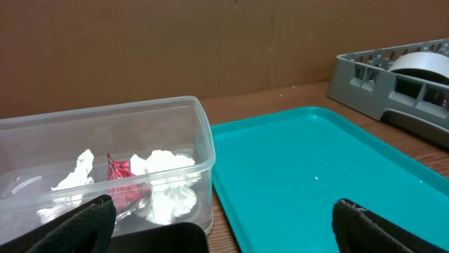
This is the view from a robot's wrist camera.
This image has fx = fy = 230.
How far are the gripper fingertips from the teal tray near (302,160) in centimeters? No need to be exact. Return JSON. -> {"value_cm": 31}
